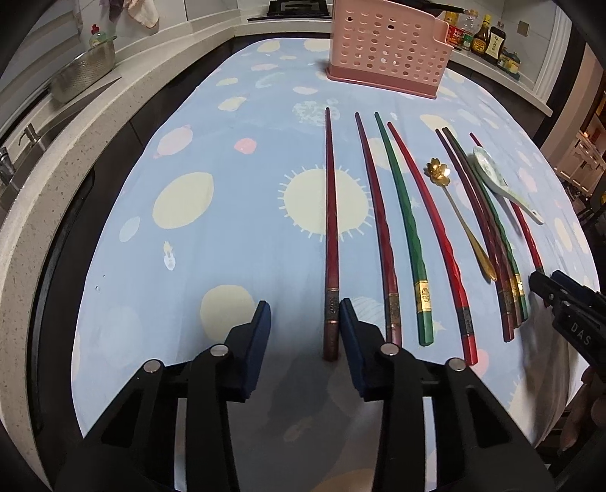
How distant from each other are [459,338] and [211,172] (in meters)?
0.22

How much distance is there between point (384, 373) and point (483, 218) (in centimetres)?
17.6

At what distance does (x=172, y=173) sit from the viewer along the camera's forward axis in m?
0.17

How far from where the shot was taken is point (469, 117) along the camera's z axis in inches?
10.29

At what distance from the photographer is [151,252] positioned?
0.14 meters

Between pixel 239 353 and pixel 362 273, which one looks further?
pixel 362 273

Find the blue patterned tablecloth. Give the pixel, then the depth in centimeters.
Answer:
(227, 226), 14.8 centimeters

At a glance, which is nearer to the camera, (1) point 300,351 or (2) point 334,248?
(1) point 300,351

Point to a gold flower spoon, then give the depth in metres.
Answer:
(439, 171), 0.174 metres

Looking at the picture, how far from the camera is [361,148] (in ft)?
0.63

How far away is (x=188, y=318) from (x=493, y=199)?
282 mm

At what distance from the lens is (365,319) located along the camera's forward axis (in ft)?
0.40

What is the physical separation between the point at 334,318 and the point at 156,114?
0.38m

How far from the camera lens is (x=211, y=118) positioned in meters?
0.21

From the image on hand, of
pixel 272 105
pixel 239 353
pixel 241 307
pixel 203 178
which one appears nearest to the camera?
pixel 239 353

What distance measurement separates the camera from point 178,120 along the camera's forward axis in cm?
21.6

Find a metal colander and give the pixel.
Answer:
(83, 72)

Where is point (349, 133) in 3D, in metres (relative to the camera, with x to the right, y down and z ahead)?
(0.045, -0.107, 0.202)

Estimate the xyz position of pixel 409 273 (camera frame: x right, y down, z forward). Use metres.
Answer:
(0.068, 0.018, 0.137)

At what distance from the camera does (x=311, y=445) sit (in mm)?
87
